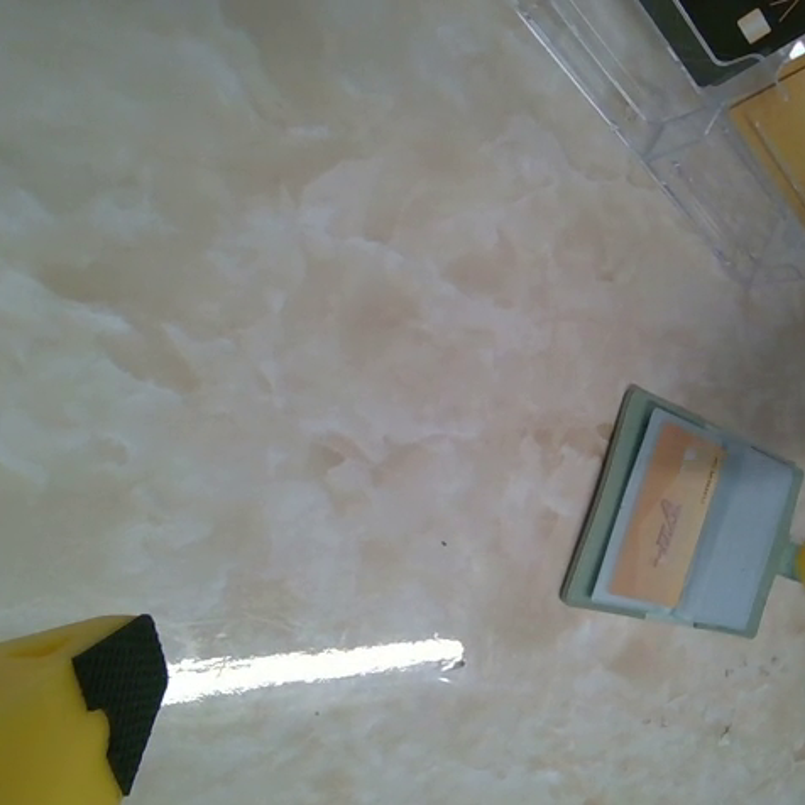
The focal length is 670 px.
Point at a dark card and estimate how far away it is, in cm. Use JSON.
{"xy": [739, 29], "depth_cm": 24.8}
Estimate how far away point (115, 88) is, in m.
0.183
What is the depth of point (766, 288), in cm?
35.8
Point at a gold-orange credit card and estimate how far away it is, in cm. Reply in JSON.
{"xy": [680, 482], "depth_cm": 33.0}
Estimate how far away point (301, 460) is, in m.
0.228
